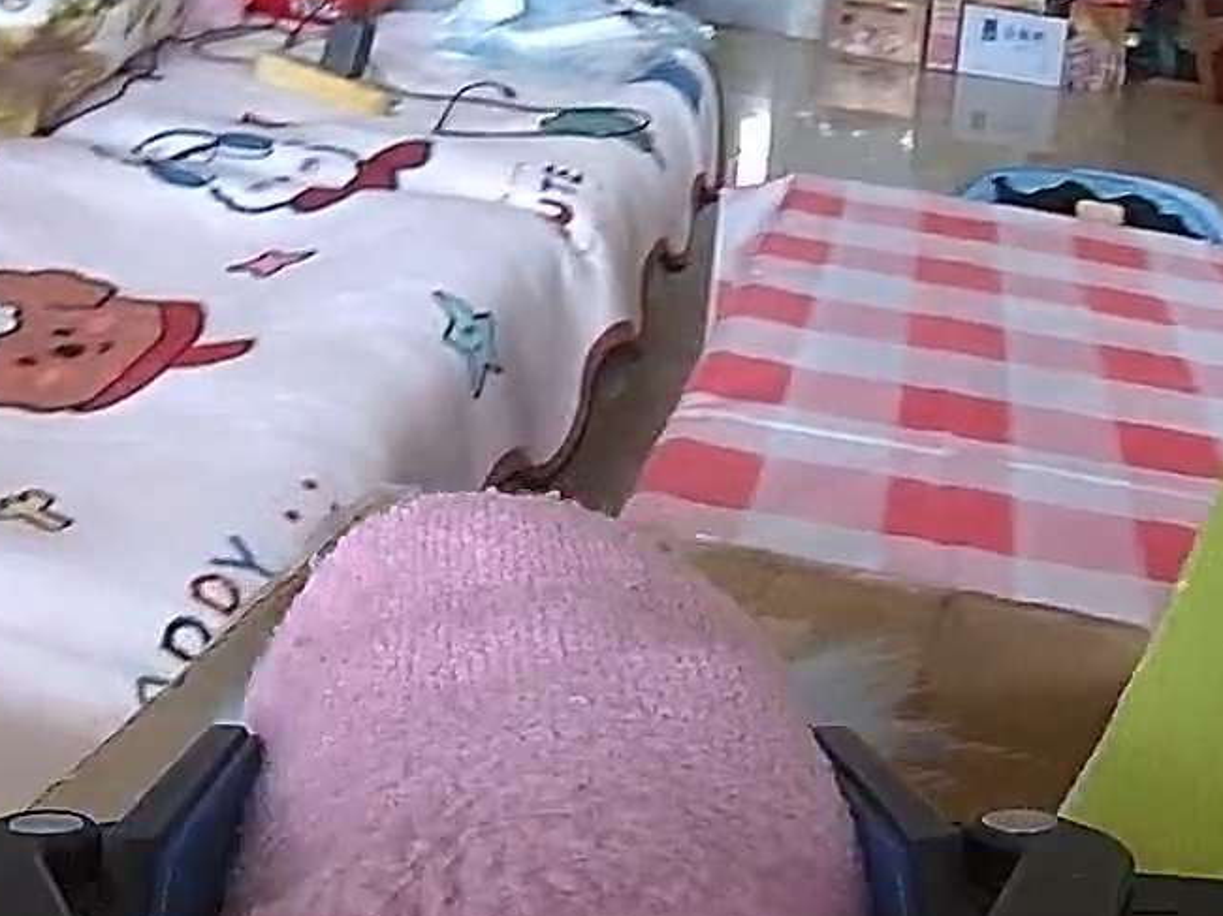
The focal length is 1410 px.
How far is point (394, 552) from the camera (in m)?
0.153
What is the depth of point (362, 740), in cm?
12.5
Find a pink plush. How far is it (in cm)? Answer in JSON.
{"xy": [533, 732], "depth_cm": 12.1}
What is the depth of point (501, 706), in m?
0.125
